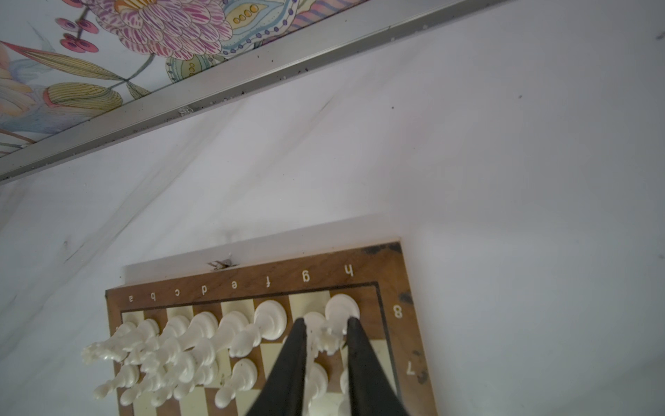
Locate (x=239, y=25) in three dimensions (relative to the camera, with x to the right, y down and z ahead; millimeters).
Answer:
(-68, -126, 164)

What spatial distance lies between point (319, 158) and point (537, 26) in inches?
4.74

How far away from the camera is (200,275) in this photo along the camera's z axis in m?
0.158

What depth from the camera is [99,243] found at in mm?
214

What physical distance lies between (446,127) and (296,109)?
8.8cm

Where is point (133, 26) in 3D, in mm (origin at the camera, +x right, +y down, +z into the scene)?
(-139, -119, 153)

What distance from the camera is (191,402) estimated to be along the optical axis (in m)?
0.163

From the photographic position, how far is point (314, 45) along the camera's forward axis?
0.159m

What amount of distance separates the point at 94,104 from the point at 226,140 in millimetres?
183

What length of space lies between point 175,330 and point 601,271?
0.754 ft

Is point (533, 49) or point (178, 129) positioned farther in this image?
point (178, 129)

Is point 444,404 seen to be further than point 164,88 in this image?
No

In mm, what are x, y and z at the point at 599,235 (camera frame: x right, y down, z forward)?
(116, 11, 107)

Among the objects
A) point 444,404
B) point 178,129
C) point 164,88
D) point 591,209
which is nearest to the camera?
point 591,209

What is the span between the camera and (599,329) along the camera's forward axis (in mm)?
109

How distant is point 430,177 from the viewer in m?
0.125

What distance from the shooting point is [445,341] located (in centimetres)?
12.6

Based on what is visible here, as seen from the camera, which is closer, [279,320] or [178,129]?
[279,320]

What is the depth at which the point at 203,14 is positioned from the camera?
0.504 feet

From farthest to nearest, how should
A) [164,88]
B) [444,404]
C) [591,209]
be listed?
[164,88] > [444,404] > [591,209]

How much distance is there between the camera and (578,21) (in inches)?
4.12

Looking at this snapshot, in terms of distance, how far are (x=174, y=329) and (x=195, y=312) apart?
1.5 cm

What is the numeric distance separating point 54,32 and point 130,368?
23.0 centimetres
